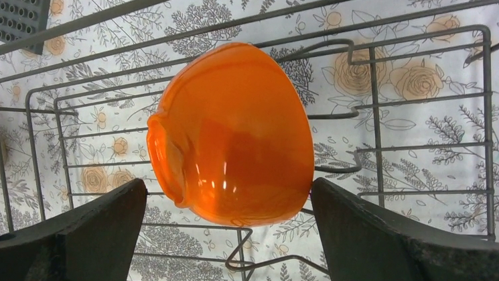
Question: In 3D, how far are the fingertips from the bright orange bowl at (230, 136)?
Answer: 2.9 cm.

